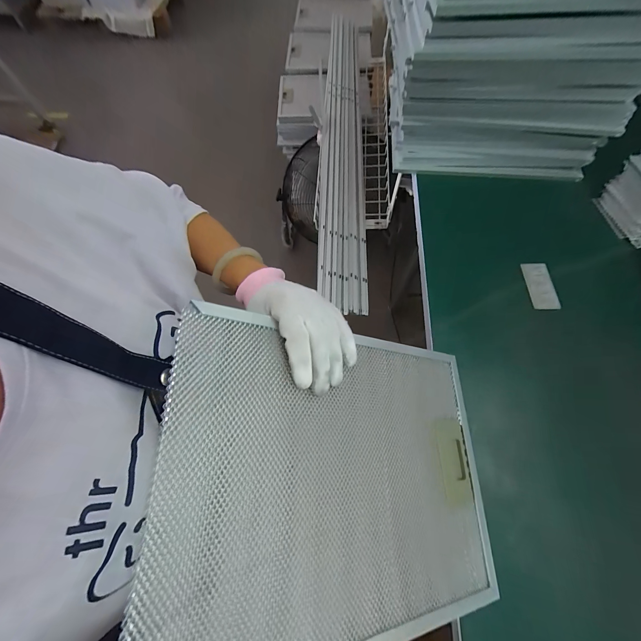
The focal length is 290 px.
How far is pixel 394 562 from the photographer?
266mm

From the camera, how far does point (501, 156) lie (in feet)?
1.66

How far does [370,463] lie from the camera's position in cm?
30.2

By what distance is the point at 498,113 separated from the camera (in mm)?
440

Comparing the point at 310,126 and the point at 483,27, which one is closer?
the point at 483,27

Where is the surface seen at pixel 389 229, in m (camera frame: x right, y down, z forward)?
(0.304, -0.401, 1.269)

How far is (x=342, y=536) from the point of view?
0.26 m

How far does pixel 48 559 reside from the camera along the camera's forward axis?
0.16m

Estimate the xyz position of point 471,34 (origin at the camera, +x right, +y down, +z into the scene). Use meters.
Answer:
(0.175, -0.331, 0.332)

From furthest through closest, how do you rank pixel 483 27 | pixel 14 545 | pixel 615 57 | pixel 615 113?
pixel 615 113
pixel 615 57
pixel 483 27
pixel 14 545

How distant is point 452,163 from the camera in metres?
0.53

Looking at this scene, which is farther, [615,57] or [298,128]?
[298,128]

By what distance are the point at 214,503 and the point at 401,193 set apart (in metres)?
1.17

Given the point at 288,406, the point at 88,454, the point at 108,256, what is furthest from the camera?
the point at 288,406

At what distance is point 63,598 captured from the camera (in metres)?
0.17

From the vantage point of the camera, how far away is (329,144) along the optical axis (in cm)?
81.1

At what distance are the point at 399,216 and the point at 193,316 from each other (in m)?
1.15

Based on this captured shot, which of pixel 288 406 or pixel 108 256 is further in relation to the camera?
pixel 288 406

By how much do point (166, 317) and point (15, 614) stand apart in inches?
7.57

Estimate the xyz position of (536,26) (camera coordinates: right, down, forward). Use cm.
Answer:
(24.5, -33.3, 32.6)

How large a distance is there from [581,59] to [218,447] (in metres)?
0.62

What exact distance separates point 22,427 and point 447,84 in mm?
574

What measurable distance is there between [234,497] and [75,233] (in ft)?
0.76
